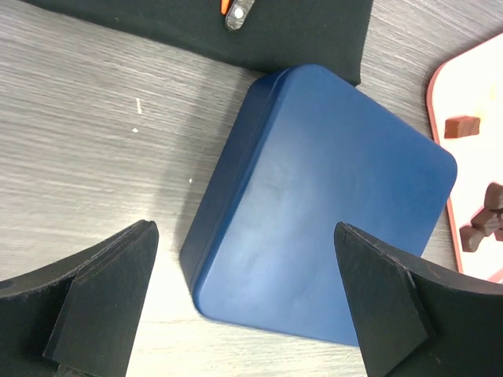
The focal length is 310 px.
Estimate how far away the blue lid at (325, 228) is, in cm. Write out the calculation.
Actual size ≈ 17.5 cm
Edge pixels: (284, 332), (375, 103)
Apparent size = √((375 - 284)² + (332 - 103)²) = 246 px
Depth = focal length · actual size / apparent size = 310 · 17.5 / 246 = 22.1 cm
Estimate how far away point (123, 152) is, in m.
0.222
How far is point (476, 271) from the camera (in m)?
0.401
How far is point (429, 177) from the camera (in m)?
0.244
